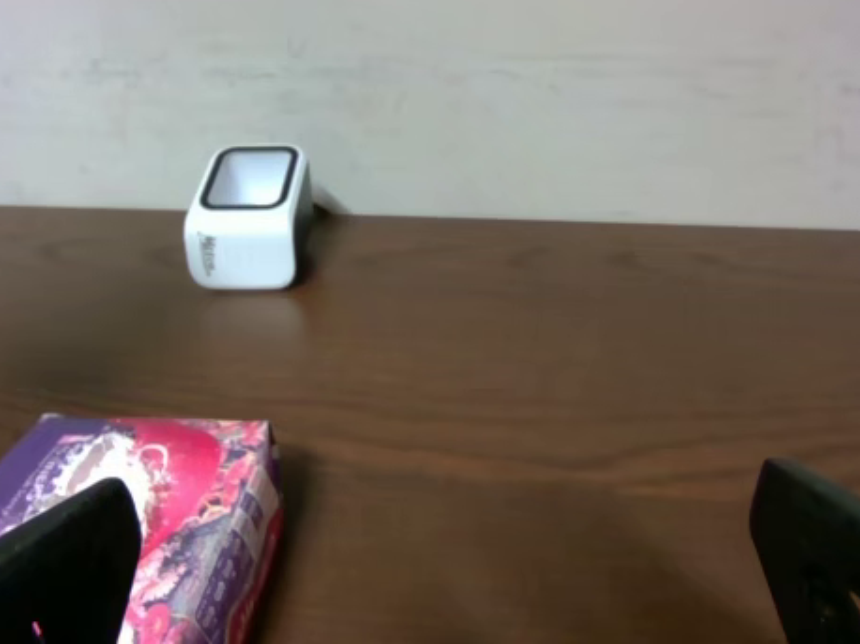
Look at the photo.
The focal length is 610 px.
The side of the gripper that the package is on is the left.
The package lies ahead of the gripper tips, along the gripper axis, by 12.8 centimeters.
